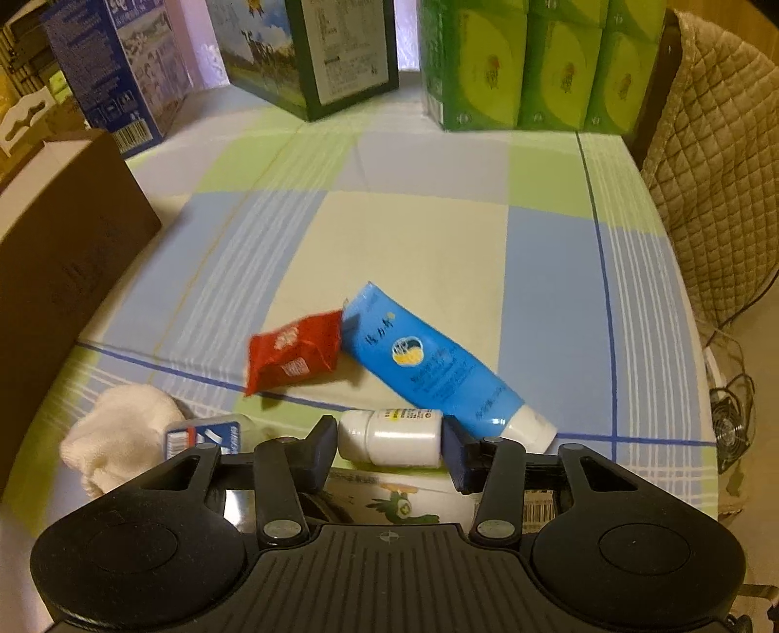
- If I tell you to grab whichever is farther right in the image, which do you take, the blue tube or the red candy packet at (301, 350)?
- The blue tube
- If a tool must reach the blue tube from the side not facing the red candy packet at (301, 350), is that right or left, from the camera's view?
- Right
